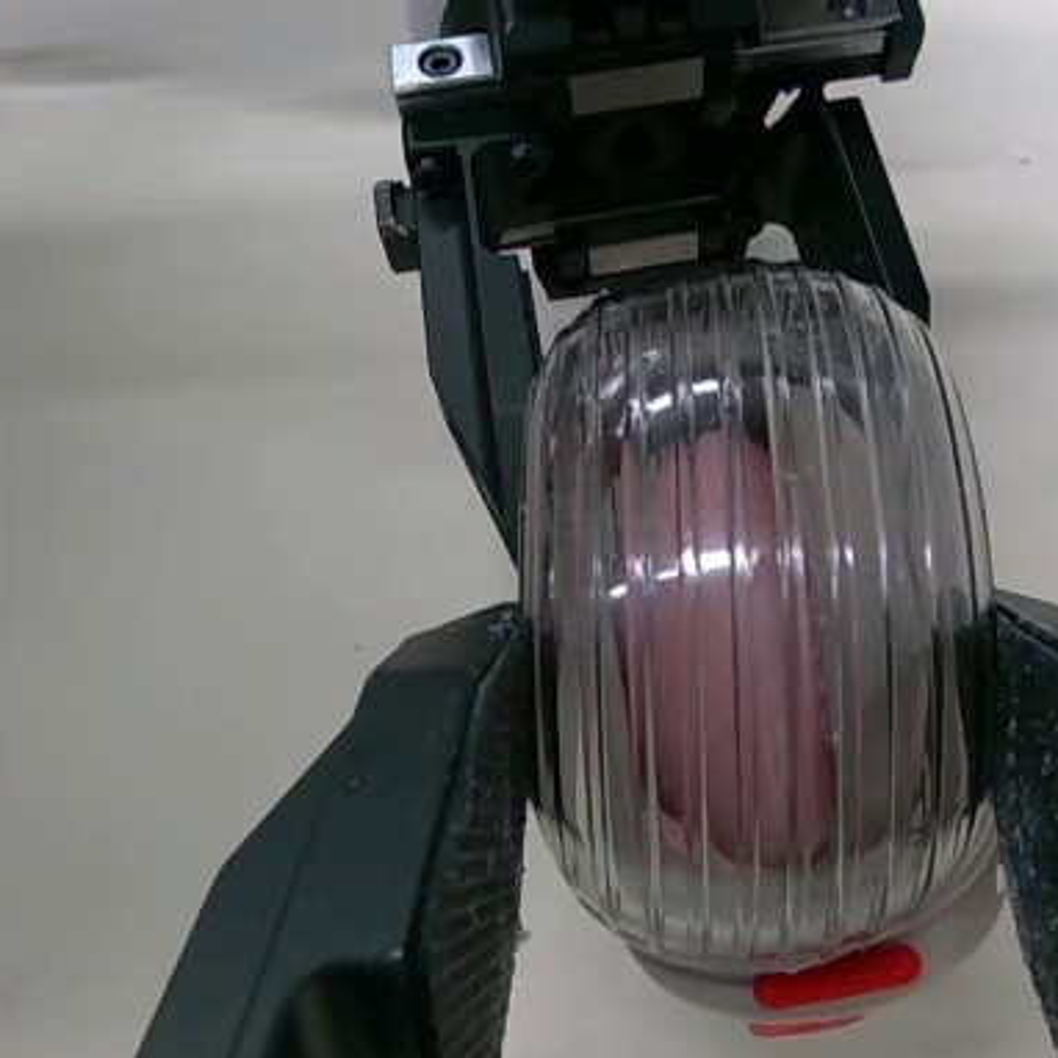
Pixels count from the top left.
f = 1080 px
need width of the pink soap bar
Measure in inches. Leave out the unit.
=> 0.6
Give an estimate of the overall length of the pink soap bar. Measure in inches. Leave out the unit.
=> 1.4
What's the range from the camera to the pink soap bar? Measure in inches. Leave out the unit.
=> 3.5
